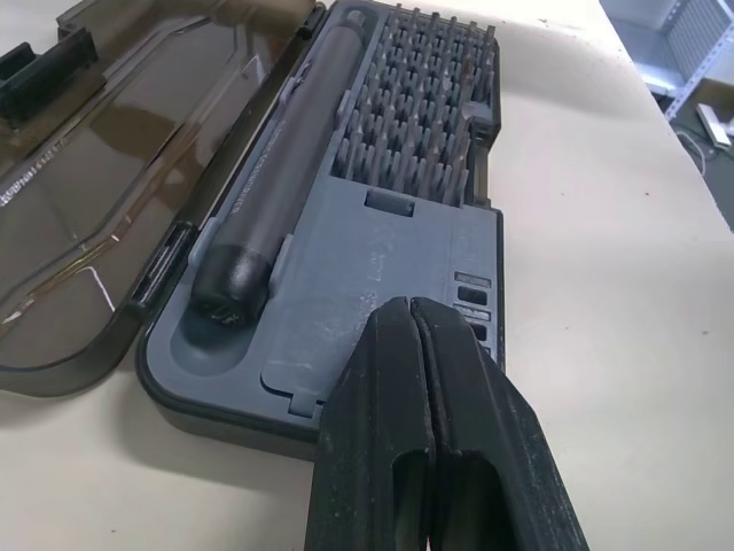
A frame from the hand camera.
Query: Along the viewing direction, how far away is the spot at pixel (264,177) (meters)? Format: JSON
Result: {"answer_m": 0.115}
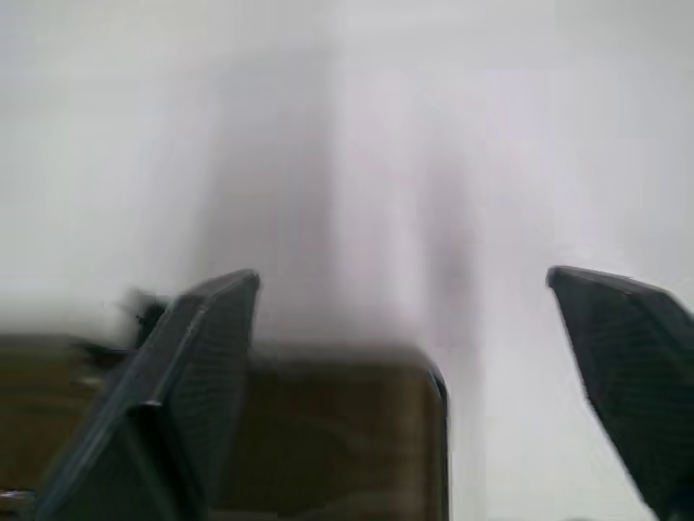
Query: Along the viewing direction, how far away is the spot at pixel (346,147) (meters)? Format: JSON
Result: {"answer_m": 0.164}
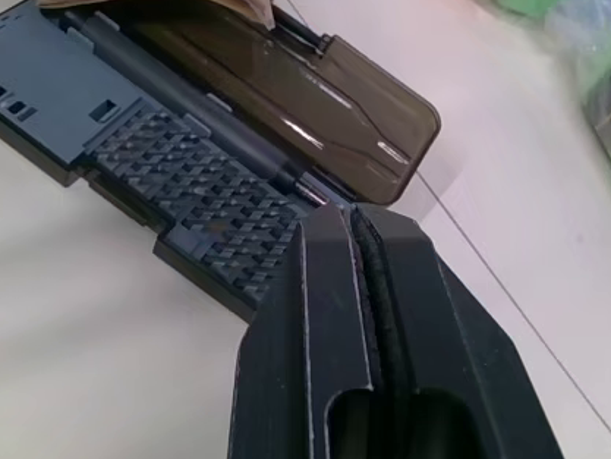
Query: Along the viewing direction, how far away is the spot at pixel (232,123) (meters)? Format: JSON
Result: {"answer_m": 0.268}
